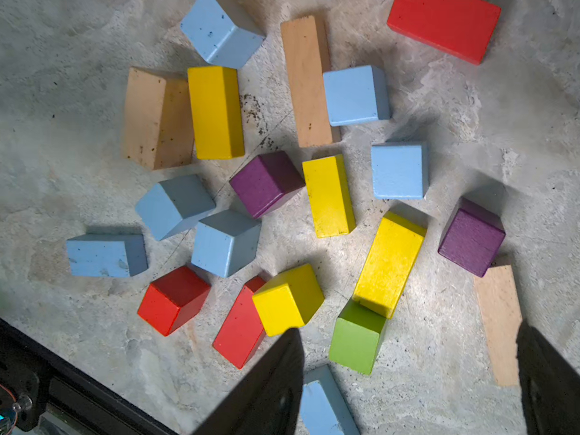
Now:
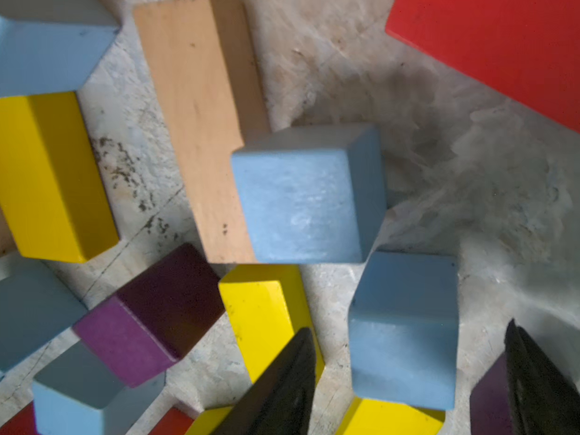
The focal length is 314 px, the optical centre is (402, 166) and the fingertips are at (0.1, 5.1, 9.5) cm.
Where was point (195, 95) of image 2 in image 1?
[303, 59]
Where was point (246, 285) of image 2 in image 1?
[318, 160]
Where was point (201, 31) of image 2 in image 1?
[309, 30]
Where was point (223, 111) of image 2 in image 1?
[315, 66]
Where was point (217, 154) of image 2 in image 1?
[310, 87]
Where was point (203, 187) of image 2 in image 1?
[301, 106]
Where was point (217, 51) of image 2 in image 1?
[315, 38]
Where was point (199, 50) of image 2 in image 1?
[307, 38]
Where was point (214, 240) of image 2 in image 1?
[304, 133]
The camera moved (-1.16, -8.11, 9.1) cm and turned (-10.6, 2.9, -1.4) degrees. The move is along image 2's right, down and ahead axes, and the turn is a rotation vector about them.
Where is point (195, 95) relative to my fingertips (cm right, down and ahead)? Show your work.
In image 1: (303, 59)
Lens distortion: small, but non-square pixels can throw off triangulation
Depth by eye ≈ 8.8 cm
Right of the camera = (x - centre x) * depth / focal length = (195 - 402) * 8.8 / 314 = -5.8 cm
Down from the camera = (y - centre y) * depth / focal length = (95 - 166) * 8.8 / 314 = -2.0 cm
Offset = (right, down, depth) - fingertips = (-5.8, -2.0, 8.8) - (0.1, 5.1, 9.5) = (-5.9, -7.1, -0.7) cm
Would closing now pinch that exact spot? no
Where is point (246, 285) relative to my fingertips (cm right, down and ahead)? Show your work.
In image 1: (318, 160)
Lens distortion: small
With the camera's turn undone = (318, 160) rotated by (10.6, -2.9, 1.4) degrees = (300, 98)
Parallax in y = 98 - 285 = -187 px
Pixels from centre = 98 - 166 = -68 px
Depth = (focal length * move down - pixels from centre * move ahead) / parallax = (314 * (-8.11) - (-68) * 9.1) / (-187) = (-2546.54 - (-618.8)) / (-187) = -1927.74 / (-187) = 10.3 cm
Right of the camera ≈ -5.1 cm
Down from the camera ≈ 3.7 cm
Offset = (right, down, depth) - fingertips = (-5.1, 3.7, 10.3) - (0.1, 5.1, 9.5) = (-5.2, -1.4, 0.8) cm
Would closing now pinch that exact spot? no
